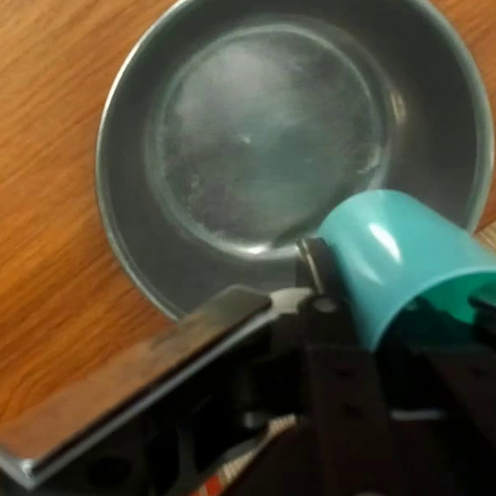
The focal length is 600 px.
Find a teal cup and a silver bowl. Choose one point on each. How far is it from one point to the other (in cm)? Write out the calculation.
Teal cup: at (411, 257), depth ≈ 13.6 cm
Silver bowl: at (298, 99), depth ≈ 22.4 cm
Gap across the image ≈ 5.6 cm
Depth gap = 22.4 − 13.6 = 8.8 cm
Distance = √(gap across the image² + depth gap²) = √(5.6² + 8.8²) = 10.4 cm
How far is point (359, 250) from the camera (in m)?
0.150
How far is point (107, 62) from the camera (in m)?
0.214
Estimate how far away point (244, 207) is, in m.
0.236
